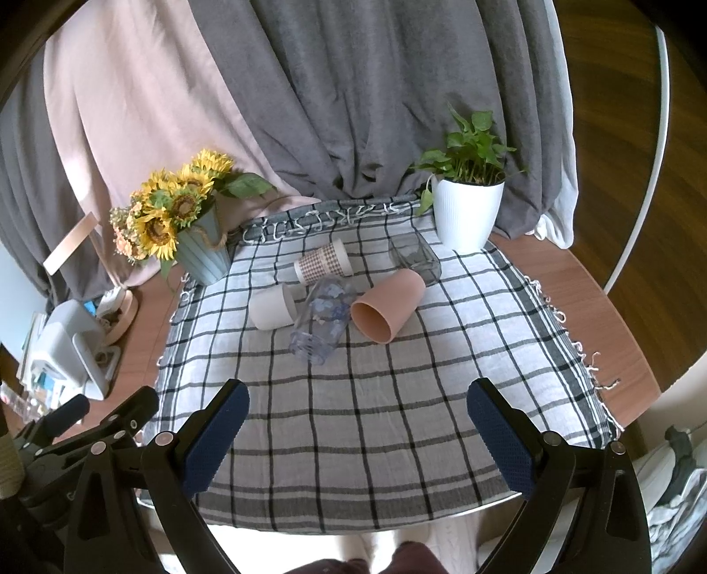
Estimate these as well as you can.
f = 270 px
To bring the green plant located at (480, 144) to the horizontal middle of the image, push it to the left.
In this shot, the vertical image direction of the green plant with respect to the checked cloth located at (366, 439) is up.
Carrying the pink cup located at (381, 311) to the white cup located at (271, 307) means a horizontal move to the left in the frame.
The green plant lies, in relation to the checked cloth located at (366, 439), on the right side of it in the image.
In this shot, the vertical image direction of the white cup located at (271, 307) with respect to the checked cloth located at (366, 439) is up.
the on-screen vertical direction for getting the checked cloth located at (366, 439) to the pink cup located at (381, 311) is up
